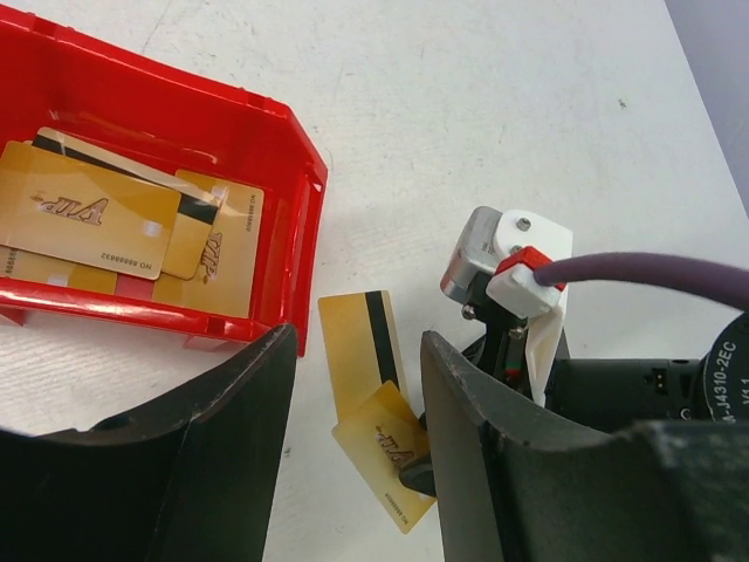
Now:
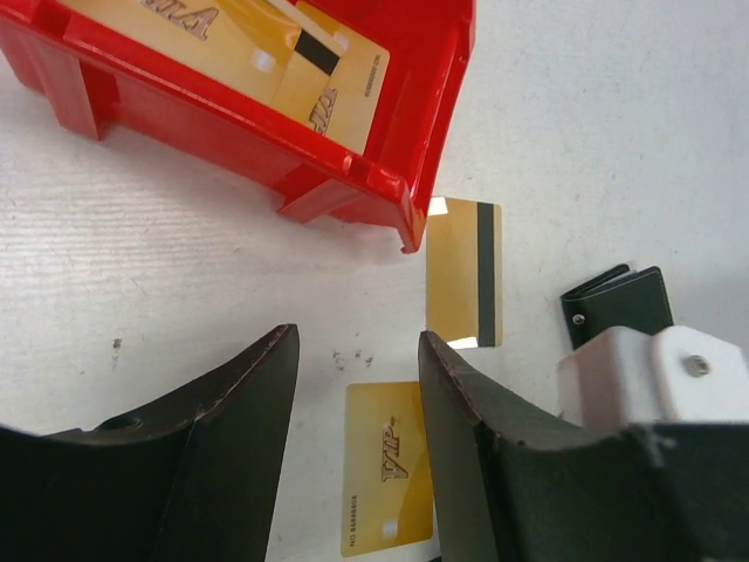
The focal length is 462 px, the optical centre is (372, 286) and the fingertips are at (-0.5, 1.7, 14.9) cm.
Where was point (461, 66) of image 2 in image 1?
[318, 193]
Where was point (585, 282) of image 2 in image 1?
[478, 339]
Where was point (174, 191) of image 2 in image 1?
[93, 348]
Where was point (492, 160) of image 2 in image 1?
[373, 253]
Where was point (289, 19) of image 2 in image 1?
[170, 188]
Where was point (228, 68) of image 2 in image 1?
[122, 242]
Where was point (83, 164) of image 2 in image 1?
[12, 346]
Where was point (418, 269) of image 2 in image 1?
[320, 362]
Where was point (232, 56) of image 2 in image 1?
[124, 232]
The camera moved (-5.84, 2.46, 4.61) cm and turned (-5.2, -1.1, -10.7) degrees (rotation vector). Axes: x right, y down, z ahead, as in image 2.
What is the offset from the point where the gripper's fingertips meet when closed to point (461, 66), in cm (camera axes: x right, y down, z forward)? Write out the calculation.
Same point in image 1: (318, 193)
Lens distortion: small
Without the rotation = (318, 193) rotated by (5.2, 1.1, 10.7) degrees = (348, 141)
Shift in x = 348 - 461 = -113 px
Pixels from centre = 348 - 372 = -24 px
Depth = (focal length · move right - pixels from centre · move ahead) / shift = (462 · (-5.84) - (-24) · 4.61) / (-113) = (-2698.08 - (-110.64)) / (-113) = -2587.44 / (-113) = 22.9 cm
Right of the camera = (x - centre x) · depth / focal length = (461 - 372) · 22.9 / 462 = 4.4 cm
Down from the camera = (y - centre y) · depth / focal length = (66 - 286) · 22.9 / 462 = -10.9 cm
Offset = (right, down, depth) - fingertips = (4.4, -10.9, 22.9) - (-0.5, 1.7, 14.9) = (4.9, -12.6, 8.0) cm
Is that point where the fingertips would close? no
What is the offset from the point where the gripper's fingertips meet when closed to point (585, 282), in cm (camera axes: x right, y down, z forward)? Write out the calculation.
Same point in image 1: (478, 339)
Lens distortion: small
Without the rotation = (478, 339) rotated by (5.2, 1.1, 10.7) degrees = (479, 317)
Shift in x = 479 - 585 = -106 px
Pixels from centre = 479 - 372 = 107 px
Depth = (focal length · move right - pixels from centre · move ahead) / shift = (462 · (-5.84) - 107 · 4.61) / (-106) = (-2698.08 - 493.27) / (-106) = -3191.35 / (-106) = 30.1 cm
Right of the camera = (x - centre x) · depth / focal length = (585 - 372) · 30.1 / 462 = 13.9 cm
Down from the camera = (y - centre y) · depth / focal length = (282 - 286) · 30.1 / 462 = -0.3 cm
Offset = (right, down, depth) - fingertips = (13.9, -0.3, 30.1) - (-0.5, 1.7, 14.9) = (14.4, -2.0, 15.2) cm
Is that point where the fingertips would close? no
